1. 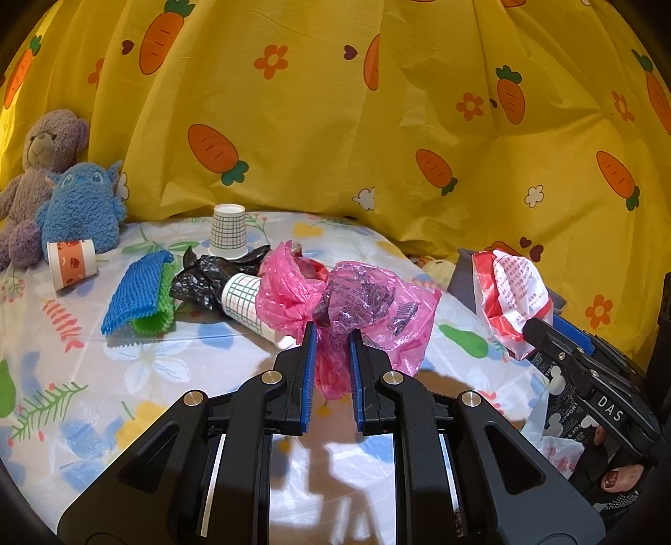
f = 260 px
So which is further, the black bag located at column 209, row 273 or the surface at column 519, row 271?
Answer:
black bag located at column 209, row 273
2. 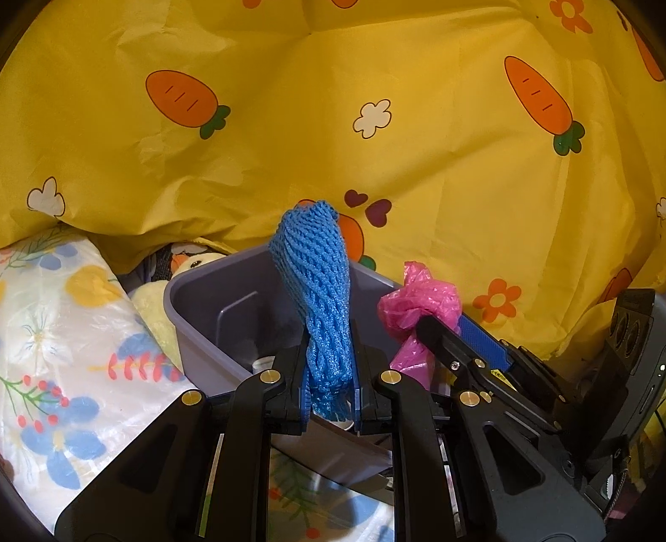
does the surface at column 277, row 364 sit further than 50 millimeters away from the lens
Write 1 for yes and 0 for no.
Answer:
1
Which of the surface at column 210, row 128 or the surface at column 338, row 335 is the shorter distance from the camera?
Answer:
surface at column 338, row 335
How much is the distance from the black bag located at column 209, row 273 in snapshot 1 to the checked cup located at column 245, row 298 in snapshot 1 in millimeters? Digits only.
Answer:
62
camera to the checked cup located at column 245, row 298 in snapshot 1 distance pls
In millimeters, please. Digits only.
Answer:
240
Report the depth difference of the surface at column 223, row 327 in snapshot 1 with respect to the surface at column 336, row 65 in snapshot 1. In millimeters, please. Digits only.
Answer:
-106
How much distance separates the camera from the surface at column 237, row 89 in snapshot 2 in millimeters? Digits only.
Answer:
327
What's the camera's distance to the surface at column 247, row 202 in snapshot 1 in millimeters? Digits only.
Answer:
537
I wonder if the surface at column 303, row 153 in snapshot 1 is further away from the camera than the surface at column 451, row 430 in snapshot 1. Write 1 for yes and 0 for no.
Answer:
1
